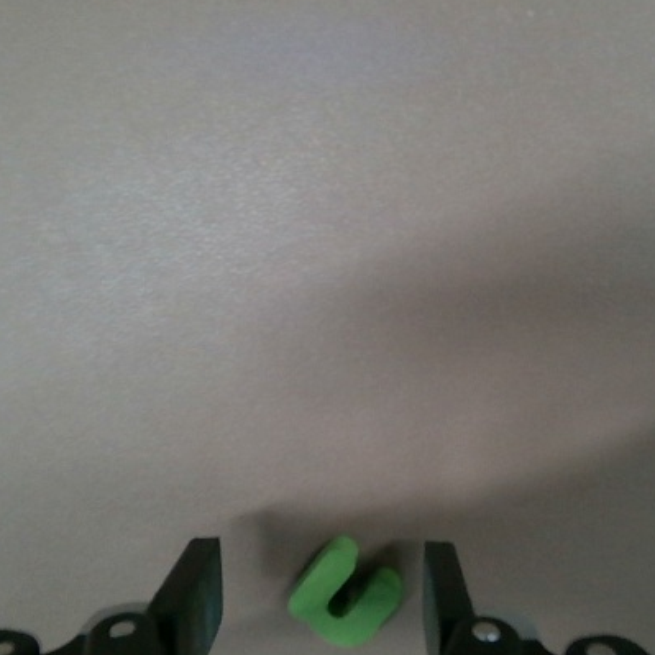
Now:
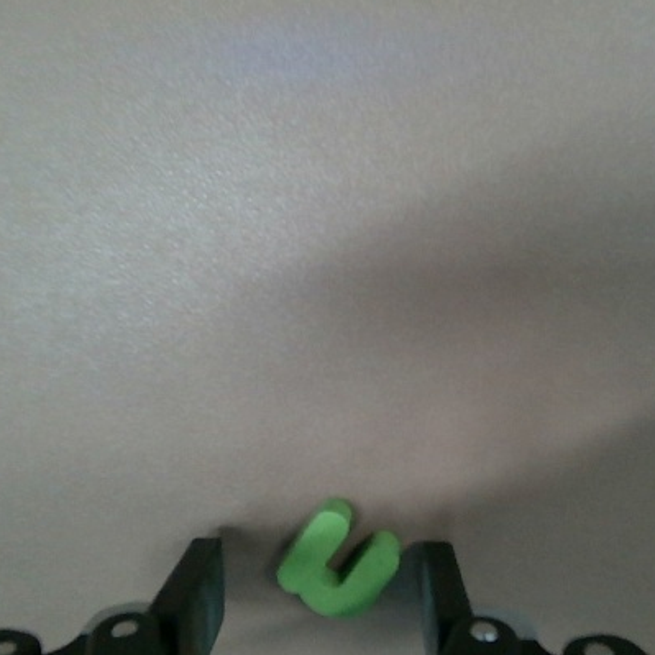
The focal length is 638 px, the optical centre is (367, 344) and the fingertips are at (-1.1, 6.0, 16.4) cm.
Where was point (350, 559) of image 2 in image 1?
[355, 590]
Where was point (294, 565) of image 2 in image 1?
[303, 595]
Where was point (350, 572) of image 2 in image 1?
[354, 604]
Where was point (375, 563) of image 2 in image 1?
[377, 598]
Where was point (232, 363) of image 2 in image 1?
[246, 374]
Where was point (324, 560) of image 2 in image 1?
[331, 593]
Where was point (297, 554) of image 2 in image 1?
[307, 585]
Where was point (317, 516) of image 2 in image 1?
[327, 550]
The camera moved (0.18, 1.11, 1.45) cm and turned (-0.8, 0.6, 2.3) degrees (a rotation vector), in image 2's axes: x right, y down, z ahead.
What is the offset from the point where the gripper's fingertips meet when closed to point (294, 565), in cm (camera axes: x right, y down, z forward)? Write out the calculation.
Same point in image 1: (303, 595)
Lens distortion: small
With the camera's turn undone = (303, 595) rotated by (0.8, -0.6, -2.3) degrees = (307, 588)
Disparity in y = 588 - 565 = 23 px
Pixels from centre = 588 - 344 = 244 px
Depth = (focal length * move down - pixels from centre * move ahead) / disparity = (638 * 1.11 - 244 * 1.45) / 23 = (708.18 - 353.8) / 23 = 354.38 / 23 = 15.4 cm
Right of the camera = (x - centre x) * depth / focal length = (294 - 367) * 15.4 / 638 = -1.8 cm
Down from the camera = (y - centre y) * depth / focal length = (565 - 344) * 15.4 / 638 = 5.3 cm
Offset = (right, down, depth) - fingertips = (-1.8, 5.3, 15.4) - (-1.1, 6.0, 16.4) = (-0.7, -0.7, -1.0) cm
Is that point where the fingertips would close? yes
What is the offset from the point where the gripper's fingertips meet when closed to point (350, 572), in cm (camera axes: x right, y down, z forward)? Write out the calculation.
Same point in image 1: (354, 604)
Lens distortion: small
With the camera's turn undone = (354, 604) rotated by (0.8, -0.6, -2.3) degrees = (358, 594)
Disparity in y = 594 - 572 = 22 px
Pixels from centre = 594 - 344 = 250 px
Depth = (focal length * move down - pixels from centre * move ahead) / disparity = (638 * 1.11 - 250 * 1.45) / 22 = (708.18 - 362.5) / 22 = 345.68 / 22 = 15.7 cm
Right of the camera = (x - centre x) * depth / focal length = (350 - 367) * 15.7 / 638 = -0.4 cm
Down from the camera = (y - centre y) * depth / focal length = (572 - 344) * 15.7 / 638 = 5.6 cm
Offset = (right, down, depth) - fingertips = (-0.4, 5.6, 15.7) - (-1.1, 6.0, 16.4) = (0.7, -0.4, -0.7) cm
Is that point where the fingertips would close? yes
